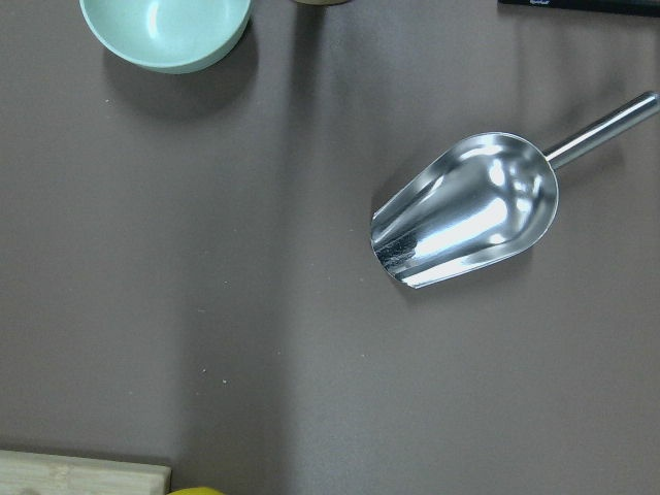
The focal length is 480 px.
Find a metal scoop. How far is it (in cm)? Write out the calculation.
Pixel: (482, 203)
Edges: (500, 133), (541, 236)
Size in the image = sqrt((541 - 500)**2 + (236 - 133)**2) = 111 px
True size ~ 8.6 cm
Distance from the camera = focal length * true size / size in the image = 480 * 8.6 / 111 = 37.2 cm
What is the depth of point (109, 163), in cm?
41.0
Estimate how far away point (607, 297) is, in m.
0.397
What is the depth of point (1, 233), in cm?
40.8
